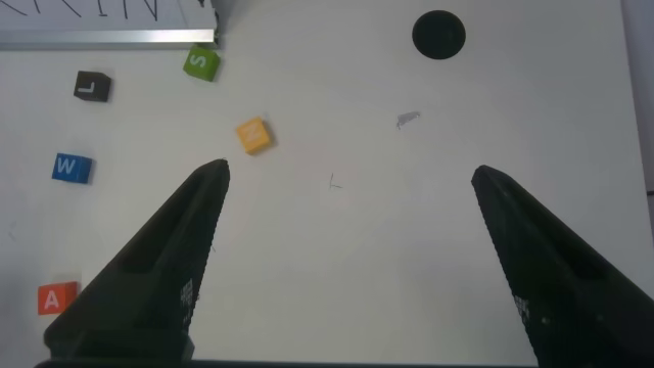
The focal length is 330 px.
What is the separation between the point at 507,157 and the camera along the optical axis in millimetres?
350

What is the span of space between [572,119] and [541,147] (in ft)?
0.15

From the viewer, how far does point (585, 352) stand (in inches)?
2.80

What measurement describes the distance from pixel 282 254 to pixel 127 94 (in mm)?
256

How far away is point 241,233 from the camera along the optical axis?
0.35 meters

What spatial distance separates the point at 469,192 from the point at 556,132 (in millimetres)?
115

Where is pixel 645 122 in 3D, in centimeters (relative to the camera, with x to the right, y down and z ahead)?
(34.6, -7.1, 35.4)

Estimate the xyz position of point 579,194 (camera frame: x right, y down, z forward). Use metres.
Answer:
(0.267, 0.007, 0.342)

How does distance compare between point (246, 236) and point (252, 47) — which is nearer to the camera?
point (246, 236)

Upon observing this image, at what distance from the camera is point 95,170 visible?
1.211ft

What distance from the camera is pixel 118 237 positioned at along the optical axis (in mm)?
359

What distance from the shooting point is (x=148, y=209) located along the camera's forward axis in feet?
1.19

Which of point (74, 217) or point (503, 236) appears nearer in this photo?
point (503, 236)

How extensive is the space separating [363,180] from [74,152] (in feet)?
1.08

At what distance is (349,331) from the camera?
0.34 metres

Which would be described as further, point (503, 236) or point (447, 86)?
point (447, 86)

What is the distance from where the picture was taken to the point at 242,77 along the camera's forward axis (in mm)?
373
